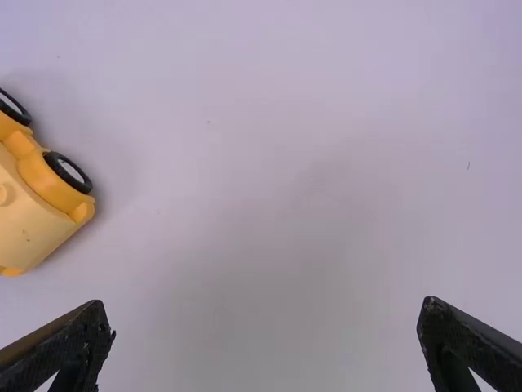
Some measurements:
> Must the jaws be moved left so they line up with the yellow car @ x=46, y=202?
Yep
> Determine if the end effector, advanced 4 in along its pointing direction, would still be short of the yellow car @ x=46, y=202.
Nope
